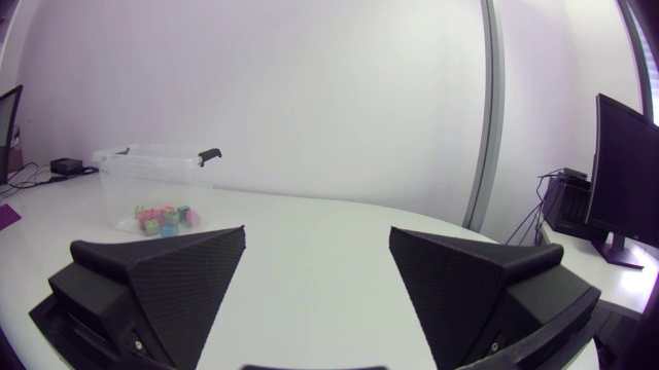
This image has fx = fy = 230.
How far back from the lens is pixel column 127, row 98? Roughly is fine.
Approximately 26 inches
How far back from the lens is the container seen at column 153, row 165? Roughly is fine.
Approximately 13 inches
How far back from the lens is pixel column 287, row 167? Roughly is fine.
Approximately 31 inches
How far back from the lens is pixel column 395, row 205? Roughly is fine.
Approximately 33 inches
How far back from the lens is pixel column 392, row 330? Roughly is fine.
Approximately 10 inches
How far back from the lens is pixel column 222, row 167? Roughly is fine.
Approximately 30 inches
